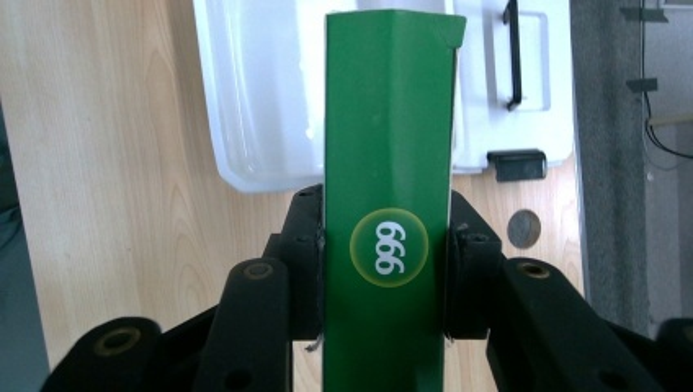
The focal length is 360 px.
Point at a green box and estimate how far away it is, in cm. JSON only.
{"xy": [391, 46], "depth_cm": 7.7}
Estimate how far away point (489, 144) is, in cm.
38.7
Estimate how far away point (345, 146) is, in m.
0.08
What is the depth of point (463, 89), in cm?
37.5
